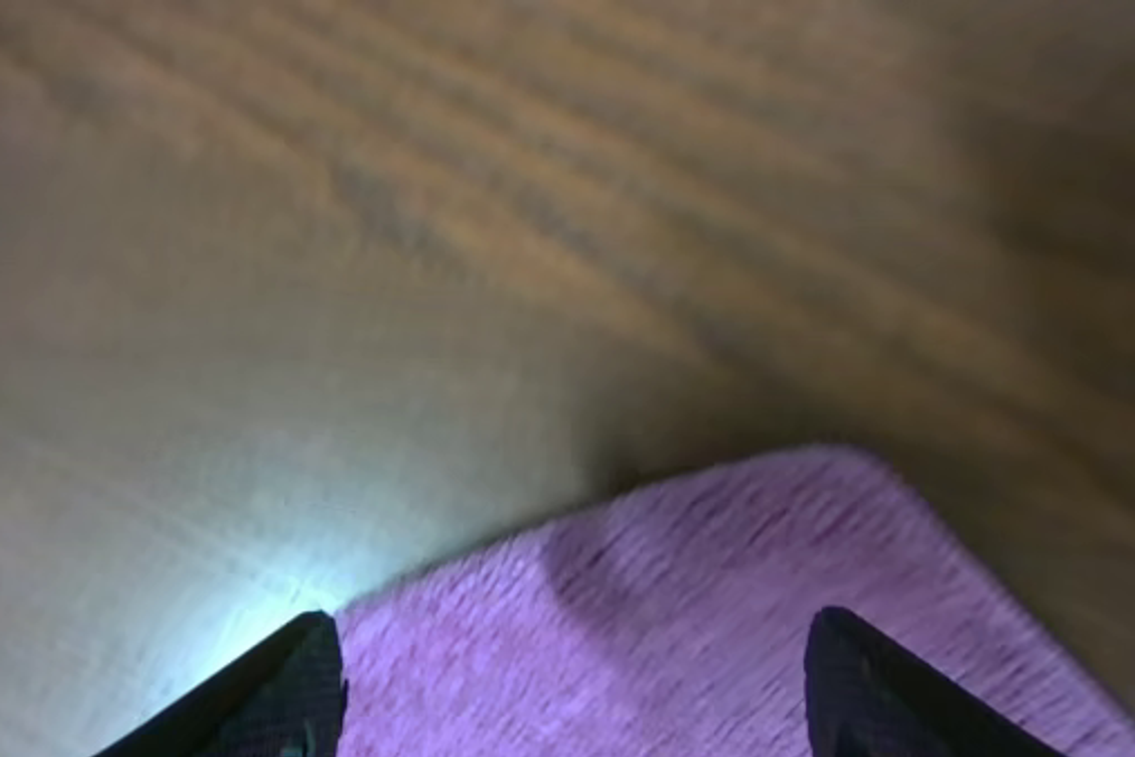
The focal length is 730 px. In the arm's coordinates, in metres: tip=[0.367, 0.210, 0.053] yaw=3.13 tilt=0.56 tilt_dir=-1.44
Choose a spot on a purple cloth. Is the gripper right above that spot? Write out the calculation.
Purple cloth: pixel (578, 670)
Where the gripper would land: (591, 599)
Offset right in the image ≈ -0.003 m
Offset up in the image ≈ -0.015 m
Image right, in the arm's axes = (cos(yaw), sin(yaw)) = (cos(3.13), sin(3.13)) = (-1.000, 0.012)
Image up, in the arm's axes = (-sin(yaw), cos(yaw)) = (-0.012, -1.000)
Move = offset right × image right + offset up × image up = -0.003 × (-1.000, 0.012) + (-0.015) × (-0.012, -1.000) = (0.003, 0.015) m
New position = tip + move = (0.367, 0.210) + (0.003, 0.015) = (0.370, 0.225) m
Length of the move = √(0.003² + 0.015²) = 0.015 m
Lined up (within 0.02 m)? 0.015 < 0.02, so yes
